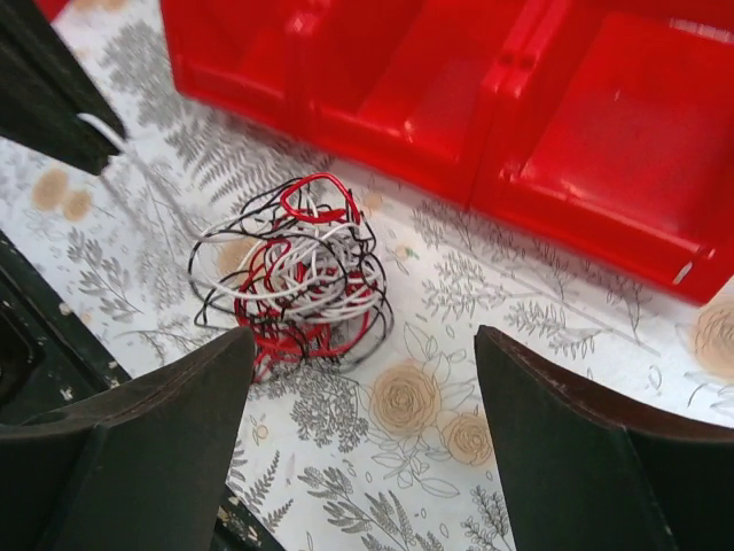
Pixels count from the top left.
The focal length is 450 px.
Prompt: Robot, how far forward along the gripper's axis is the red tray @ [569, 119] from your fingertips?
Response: Approximately 168 mm.

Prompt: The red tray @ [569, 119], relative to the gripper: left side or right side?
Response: Right.

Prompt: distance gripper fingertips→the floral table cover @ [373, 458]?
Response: Approximately 131 mm.

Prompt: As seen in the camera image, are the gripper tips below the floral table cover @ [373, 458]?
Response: No.

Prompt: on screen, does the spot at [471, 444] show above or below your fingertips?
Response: Below.

